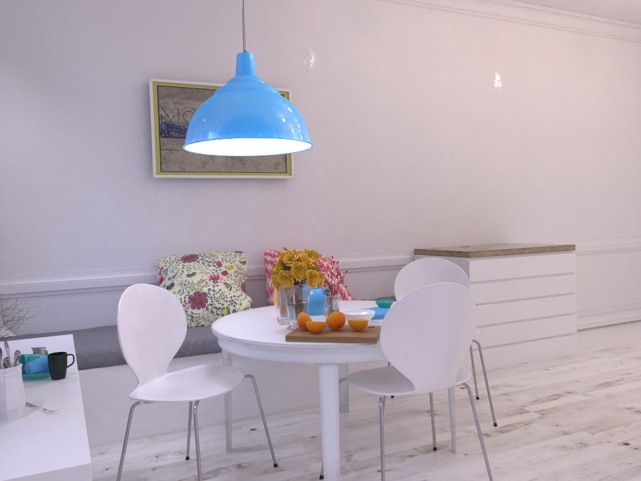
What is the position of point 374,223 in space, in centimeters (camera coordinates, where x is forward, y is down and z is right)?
(431, -13, 42)

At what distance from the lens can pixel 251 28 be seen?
386cm

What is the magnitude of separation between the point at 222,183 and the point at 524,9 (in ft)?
10.4

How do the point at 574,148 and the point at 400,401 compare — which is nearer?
the point at 400,401

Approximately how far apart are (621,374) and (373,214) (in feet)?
6.65

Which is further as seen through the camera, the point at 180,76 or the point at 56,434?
the point at 180,76

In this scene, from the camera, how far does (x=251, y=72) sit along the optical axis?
2.38 metres

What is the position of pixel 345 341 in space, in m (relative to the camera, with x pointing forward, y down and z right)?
(2.04, 0.37, 0.09)

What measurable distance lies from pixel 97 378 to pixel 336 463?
54.1 inches

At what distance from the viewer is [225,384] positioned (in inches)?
87.7

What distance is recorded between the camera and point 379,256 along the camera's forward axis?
4.33m

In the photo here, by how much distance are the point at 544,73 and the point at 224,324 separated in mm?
4017

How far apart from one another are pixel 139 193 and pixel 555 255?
302cm

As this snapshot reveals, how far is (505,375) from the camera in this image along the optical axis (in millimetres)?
3759

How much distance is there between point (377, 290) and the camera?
4.33m

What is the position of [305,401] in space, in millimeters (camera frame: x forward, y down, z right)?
(3261, 943, -86)

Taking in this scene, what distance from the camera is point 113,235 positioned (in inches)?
138

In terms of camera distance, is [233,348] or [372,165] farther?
[372,165]

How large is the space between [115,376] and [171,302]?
2.15 ft

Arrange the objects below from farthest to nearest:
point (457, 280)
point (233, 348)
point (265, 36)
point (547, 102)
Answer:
point (547, 102) → point (265, 36) → point (457, 280) → point (233, 348)

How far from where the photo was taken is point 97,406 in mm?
2774

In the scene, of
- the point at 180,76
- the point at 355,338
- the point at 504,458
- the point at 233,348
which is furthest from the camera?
the point at 180,76

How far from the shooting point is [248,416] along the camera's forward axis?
10.2 ft
